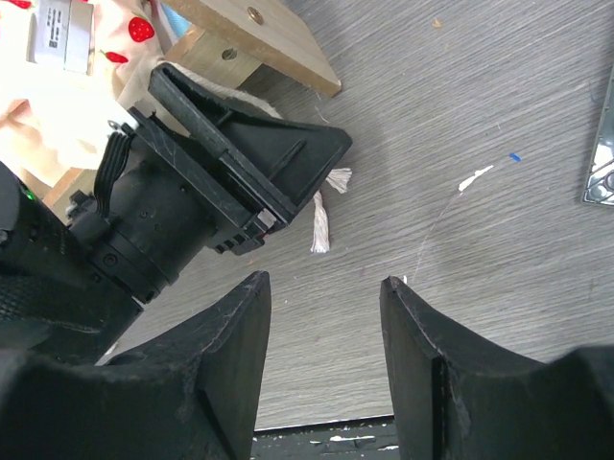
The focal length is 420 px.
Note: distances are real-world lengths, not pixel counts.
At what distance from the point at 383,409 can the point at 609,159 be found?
0.233 m

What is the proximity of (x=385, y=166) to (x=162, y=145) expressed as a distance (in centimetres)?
16.9

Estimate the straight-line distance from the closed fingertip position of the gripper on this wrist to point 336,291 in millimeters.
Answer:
192

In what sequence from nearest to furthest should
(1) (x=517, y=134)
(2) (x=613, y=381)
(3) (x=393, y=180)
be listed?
(2) (x=613, y=381) → (1) (x=517, y=134) → (3) (x=393, y=180)

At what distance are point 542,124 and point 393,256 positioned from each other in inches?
5.27

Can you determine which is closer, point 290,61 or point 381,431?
point 290,61

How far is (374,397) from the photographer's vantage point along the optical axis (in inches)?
12.65

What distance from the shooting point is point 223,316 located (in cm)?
10.3

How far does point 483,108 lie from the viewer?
0.275 metres

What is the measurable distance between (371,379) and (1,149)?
1.097 ft

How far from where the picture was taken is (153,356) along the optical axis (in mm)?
79

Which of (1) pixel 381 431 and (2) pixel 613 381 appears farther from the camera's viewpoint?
(1) pixel 381 431

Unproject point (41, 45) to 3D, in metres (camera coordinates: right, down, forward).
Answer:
(-0.121, -0.085, 0.198)

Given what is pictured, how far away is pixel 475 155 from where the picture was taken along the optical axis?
279mm

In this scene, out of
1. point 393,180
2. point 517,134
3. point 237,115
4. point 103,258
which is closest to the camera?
point 103,258

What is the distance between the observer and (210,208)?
21.7 cm

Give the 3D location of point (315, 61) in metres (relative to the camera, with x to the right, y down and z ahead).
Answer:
(0.007, -0.124, 0.308)

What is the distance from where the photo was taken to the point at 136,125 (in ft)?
0.666

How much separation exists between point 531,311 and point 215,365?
24.7 cm

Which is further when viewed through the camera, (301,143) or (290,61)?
(290,61)

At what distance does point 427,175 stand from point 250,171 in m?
0.143

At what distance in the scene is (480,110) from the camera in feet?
0.907

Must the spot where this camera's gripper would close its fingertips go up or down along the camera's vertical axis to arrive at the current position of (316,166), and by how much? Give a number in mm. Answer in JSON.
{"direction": "up", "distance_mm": 58}

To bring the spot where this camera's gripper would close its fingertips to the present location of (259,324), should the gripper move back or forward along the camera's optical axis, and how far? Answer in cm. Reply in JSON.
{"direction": "back", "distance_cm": 2.4}

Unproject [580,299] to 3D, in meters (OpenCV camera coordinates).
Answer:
(0.171, 0.044, 0.247)

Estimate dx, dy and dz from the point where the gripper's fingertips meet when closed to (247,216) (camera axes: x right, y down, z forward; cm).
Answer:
(-3.6, -2.7, 6.5)

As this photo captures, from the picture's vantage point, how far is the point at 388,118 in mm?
311
